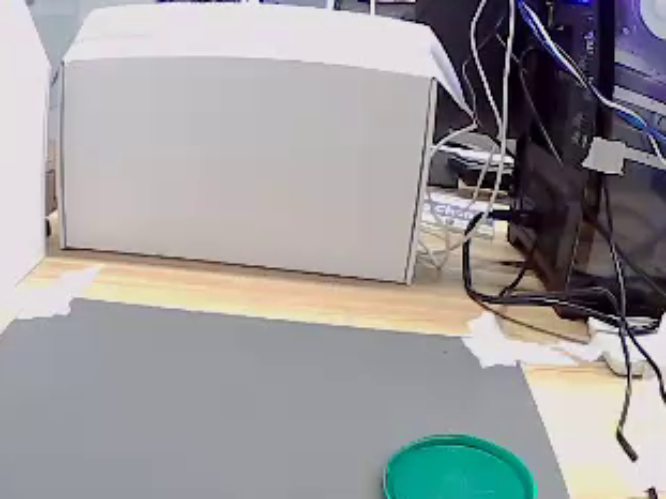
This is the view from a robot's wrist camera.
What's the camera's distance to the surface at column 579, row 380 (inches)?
Estimated at 16.5 inches.
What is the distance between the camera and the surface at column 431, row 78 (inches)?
It's roughly 19.0 inches from the lens.
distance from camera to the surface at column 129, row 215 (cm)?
Around 54.1 centimeters.
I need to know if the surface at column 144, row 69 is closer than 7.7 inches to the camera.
No.
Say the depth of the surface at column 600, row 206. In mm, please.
Roughly 482 millimeters from the viewpoint.
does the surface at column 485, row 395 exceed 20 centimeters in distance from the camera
Yes.
